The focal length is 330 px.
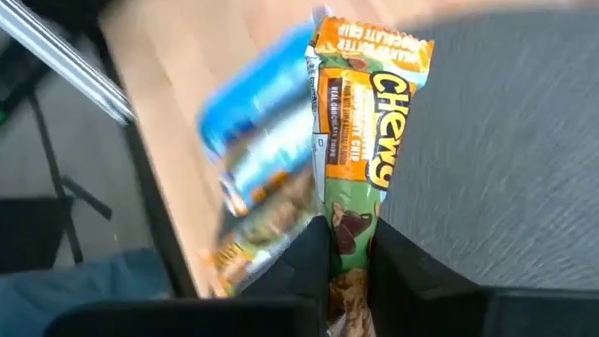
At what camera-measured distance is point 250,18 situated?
0.261 m

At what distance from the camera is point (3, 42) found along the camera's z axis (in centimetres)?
39.4

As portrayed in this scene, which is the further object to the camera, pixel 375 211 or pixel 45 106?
pixel 45 106

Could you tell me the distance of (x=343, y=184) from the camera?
8.2 centimetres

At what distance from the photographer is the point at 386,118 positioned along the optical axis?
0.267 ft

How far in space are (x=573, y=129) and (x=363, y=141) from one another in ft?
0.484

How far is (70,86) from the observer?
367mm

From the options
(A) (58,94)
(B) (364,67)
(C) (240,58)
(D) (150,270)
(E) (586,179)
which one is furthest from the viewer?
(A) (58,94)

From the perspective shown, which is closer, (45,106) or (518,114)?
(518,114)

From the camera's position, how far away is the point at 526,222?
0.166m

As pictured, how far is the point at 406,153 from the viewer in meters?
0.195

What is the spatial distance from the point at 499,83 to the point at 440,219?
82mm

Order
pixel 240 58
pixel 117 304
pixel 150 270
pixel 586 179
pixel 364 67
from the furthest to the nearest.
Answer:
pixel 150 270, pixel 240 58, pixel 586 179, pixel 364 67, pixel 117 304

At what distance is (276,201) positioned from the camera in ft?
0.711

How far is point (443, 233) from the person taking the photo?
0.604 ft

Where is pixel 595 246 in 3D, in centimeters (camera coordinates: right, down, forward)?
(14.7, 3.9, 15.3)

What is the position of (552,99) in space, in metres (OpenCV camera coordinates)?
(0.133, -0.036, 0.164)

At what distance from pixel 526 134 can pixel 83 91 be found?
358 millimetres

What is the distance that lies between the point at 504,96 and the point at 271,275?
0.171 metres

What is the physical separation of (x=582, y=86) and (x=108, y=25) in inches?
15.75

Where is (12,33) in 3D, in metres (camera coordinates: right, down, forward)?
(-0.238, -0.112, 0.281)

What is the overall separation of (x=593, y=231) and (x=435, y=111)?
0.324ft

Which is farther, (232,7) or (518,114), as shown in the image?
(232,7)
